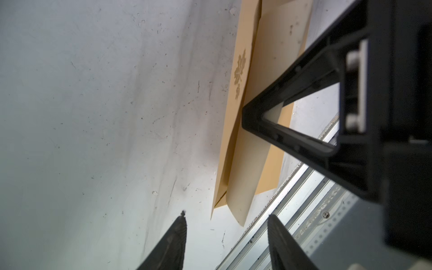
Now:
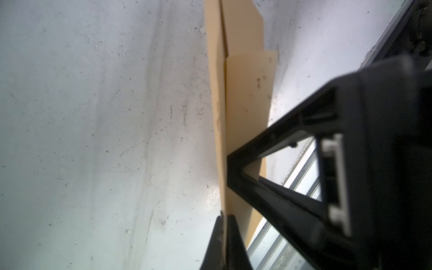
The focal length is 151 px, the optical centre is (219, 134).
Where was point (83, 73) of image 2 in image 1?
[127, 47]
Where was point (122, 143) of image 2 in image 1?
[154, 112]
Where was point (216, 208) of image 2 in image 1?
hidden
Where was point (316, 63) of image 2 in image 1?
hidden
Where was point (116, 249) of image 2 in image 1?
[142, 207]
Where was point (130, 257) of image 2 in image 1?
[154, 216]
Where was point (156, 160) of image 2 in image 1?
[182, 130]
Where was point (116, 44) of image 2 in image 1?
[156, 23]
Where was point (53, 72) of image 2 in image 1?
[104, 46]
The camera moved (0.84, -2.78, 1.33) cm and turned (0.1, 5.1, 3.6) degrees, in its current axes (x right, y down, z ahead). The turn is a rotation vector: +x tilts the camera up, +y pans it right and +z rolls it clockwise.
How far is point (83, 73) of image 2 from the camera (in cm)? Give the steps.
In image 1: (127, 47)
Lens distortion: small, but non-square pixels can throw off triangulation
Depth by eye ≈ 14.4 cm
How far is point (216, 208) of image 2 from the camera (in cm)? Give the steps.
In image 1: hidden, so can't triangulate
Depth by eye ≈ 19.1 cm
